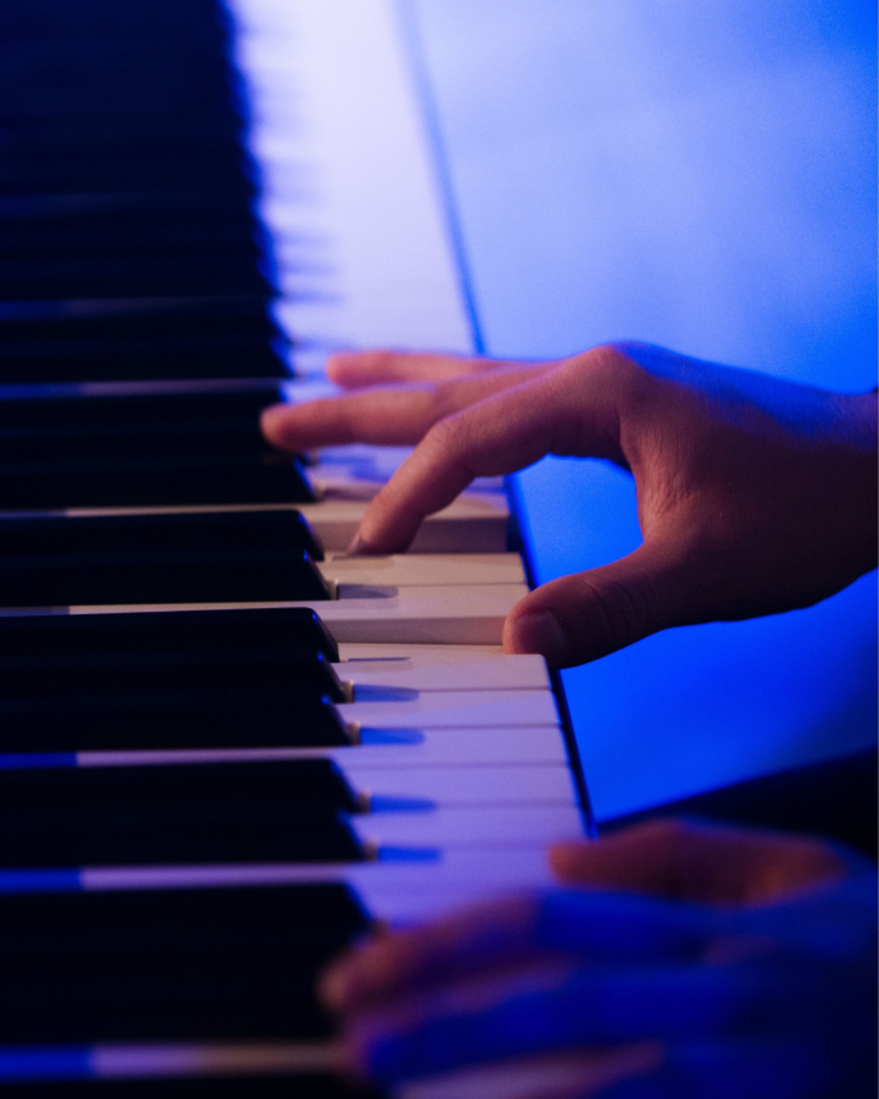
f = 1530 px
How far is the white piano key seen at (398, 778) from me, looking through this camera?
a) 34 centimeters
b) 70 centimeters
-> a) 34 centimeters
